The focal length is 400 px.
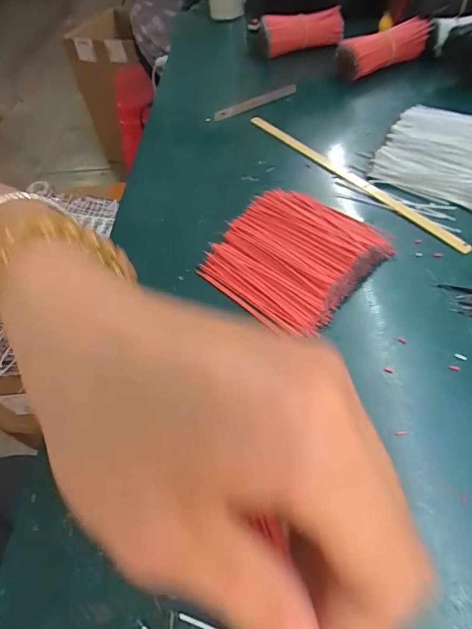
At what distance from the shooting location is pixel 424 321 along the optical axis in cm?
21.9

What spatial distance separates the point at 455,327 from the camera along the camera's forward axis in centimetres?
21.7

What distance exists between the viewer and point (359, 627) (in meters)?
0.083

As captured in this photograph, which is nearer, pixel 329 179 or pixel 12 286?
pixel 12 286

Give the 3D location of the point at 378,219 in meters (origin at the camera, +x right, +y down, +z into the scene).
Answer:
(0.099, -0.066, 0.279)

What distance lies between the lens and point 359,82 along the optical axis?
0.406 metres

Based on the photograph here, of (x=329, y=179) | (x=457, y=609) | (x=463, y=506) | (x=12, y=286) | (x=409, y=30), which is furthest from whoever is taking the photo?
(x=409, y=30)

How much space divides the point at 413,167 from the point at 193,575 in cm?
30.1

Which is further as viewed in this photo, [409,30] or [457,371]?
[409,30]

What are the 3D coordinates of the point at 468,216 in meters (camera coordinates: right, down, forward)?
(0.158, -0.066, 0.272)

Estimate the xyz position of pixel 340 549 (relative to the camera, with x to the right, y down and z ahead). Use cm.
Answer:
(2.1, 4.7, 7.9)

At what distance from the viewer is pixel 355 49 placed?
389mm

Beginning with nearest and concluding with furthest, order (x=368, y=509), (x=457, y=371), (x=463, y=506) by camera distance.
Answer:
(x=368, y=509)
(x=463, y=506)
(x=457, y=371)

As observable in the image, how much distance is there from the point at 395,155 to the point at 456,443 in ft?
0.710

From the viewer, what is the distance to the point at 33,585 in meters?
0.156

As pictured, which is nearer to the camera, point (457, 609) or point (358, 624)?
point (358, 624)

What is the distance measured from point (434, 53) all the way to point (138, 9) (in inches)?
33.81

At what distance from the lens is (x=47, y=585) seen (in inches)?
6.14

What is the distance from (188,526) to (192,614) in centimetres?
8.7

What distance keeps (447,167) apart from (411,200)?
0.118ft

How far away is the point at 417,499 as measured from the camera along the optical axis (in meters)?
0.165

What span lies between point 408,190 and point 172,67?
658mm

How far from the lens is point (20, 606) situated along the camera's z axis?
0.498 ft
